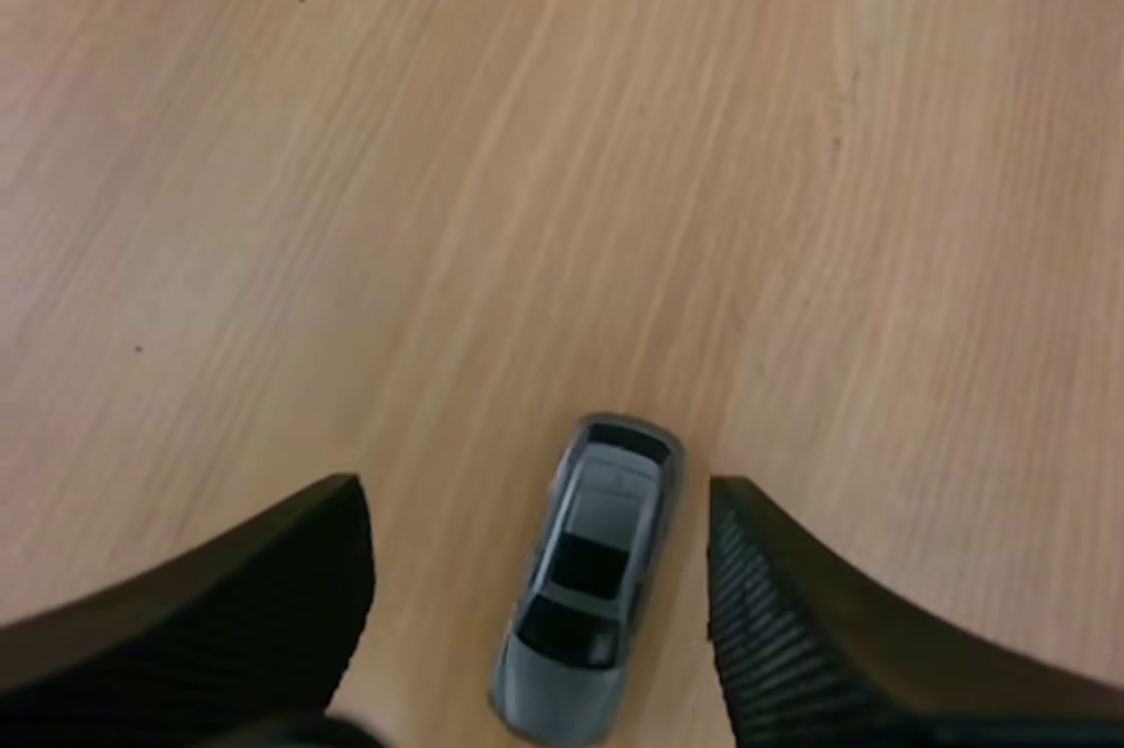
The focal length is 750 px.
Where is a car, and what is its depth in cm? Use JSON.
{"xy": [562, 665], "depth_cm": 14.7}
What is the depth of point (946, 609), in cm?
17.1
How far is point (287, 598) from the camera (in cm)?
9.6
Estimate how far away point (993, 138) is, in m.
0.202
